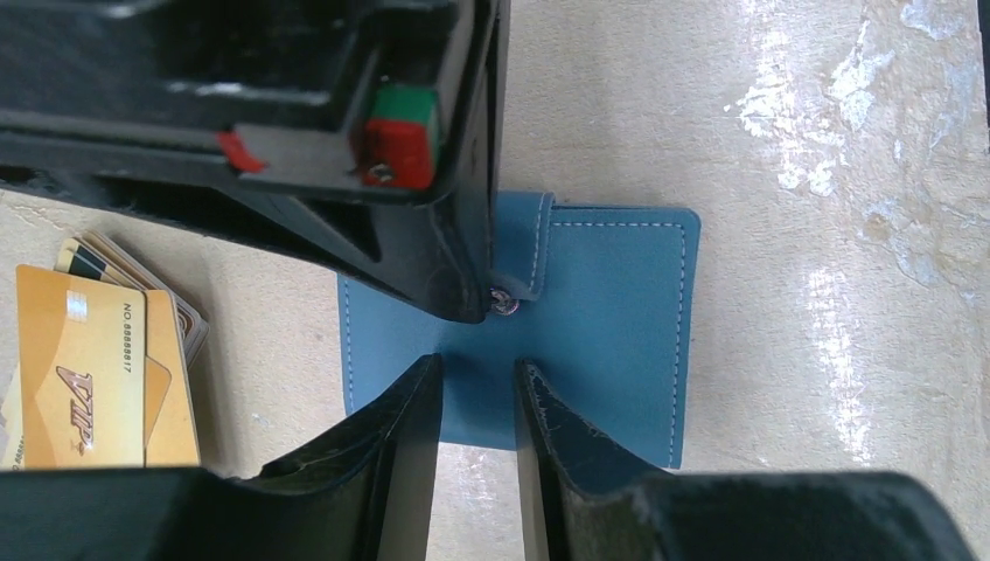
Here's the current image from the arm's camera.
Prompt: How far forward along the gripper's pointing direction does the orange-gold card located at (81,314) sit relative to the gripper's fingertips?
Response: 0.027 metres

